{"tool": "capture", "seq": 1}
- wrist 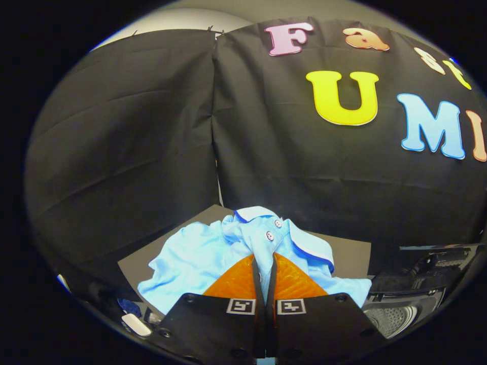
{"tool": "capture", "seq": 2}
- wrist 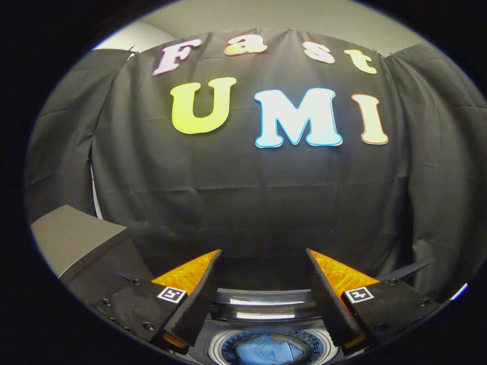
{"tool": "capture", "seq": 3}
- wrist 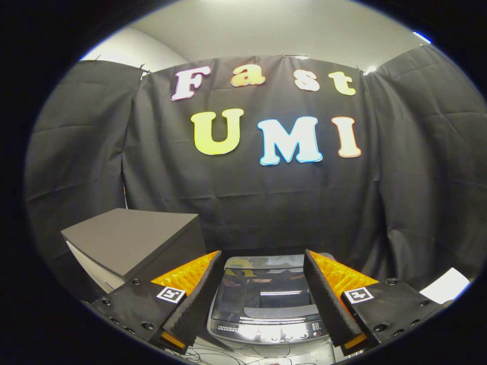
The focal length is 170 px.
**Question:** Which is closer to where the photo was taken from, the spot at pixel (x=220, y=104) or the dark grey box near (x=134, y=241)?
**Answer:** The dark grey box near (x=134, y=241).

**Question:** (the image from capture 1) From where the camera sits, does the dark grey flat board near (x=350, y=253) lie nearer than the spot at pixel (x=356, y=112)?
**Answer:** Yes.

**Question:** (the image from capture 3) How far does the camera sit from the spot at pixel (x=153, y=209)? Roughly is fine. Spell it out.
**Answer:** Nine hundred twenty-seven millimetres.

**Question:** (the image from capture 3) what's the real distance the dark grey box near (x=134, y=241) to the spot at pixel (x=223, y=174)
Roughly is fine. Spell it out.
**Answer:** Seven hundred eight millimetres.

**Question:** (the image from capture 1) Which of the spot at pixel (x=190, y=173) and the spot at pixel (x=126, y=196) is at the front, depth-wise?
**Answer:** The spot at pixel (x=126, y=196).

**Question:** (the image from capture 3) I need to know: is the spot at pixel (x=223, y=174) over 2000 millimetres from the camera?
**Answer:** No.

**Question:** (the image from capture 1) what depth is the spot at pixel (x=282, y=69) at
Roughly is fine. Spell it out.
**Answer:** Six hundred millimetres.

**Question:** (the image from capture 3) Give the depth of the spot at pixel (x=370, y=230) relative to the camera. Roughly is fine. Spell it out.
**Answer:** Seven hundred ninety-eight millimetres.

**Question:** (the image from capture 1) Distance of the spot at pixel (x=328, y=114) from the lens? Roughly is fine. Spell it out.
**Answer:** Five hundred eighty-seven millimetres.

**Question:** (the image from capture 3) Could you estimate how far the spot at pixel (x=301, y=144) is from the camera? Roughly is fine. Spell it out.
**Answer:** Eight hundred fifty-seven millimetres.

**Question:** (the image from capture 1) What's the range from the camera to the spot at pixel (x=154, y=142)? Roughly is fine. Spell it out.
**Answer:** Six hundred six millimetres.

